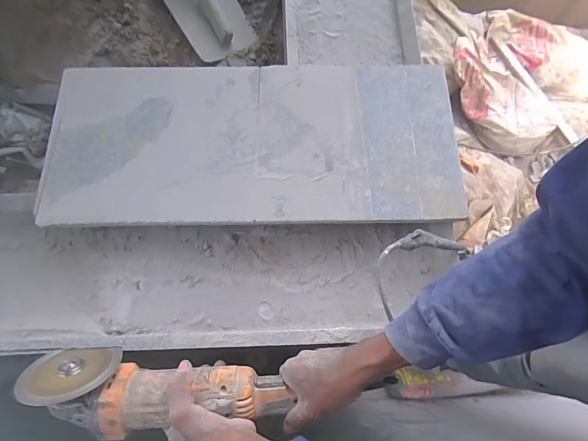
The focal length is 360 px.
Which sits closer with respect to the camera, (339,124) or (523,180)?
(339,124)

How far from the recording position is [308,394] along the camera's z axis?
40.9 cm

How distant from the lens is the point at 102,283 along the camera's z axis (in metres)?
0.522

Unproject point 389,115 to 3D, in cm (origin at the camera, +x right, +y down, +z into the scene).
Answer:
(14.4, -15.8, 54.0)

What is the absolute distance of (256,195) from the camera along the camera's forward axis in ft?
1.643

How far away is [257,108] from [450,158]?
291 millimetres

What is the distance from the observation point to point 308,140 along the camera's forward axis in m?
0.527

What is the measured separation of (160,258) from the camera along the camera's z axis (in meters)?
0.534

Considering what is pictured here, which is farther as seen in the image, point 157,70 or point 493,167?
point 493,167

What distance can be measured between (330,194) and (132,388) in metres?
0.345

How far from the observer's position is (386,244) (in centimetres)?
53.4

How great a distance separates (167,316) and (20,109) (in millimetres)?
498

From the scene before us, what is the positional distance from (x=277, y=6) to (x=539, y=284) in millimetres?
752

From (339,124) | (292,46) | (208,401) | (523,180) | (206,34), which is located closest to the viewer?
(208,401)

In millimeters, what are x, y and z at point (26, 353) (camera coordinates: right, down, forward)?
(-338, 168, 455)

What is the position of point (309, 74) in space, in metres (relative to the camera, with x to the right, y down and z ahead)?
(0.023, -0.224, 0.553)

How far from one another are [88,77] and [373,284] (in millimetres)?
528

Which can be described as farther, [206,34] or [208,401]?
[206,34]

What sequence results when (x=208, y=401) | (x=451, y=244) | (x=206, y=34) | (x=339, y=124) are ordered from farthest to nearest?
(x=206, y=34)
(x=339, y=124)
(x=451, y=244)
(x=208, y=401)

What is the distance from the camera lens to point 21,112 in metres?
0.666

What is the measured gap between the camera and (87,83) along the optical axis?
1.785ft

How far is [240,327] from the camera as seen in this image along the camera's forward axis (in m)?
0.505

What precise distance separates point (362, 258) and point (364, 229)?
0.044m
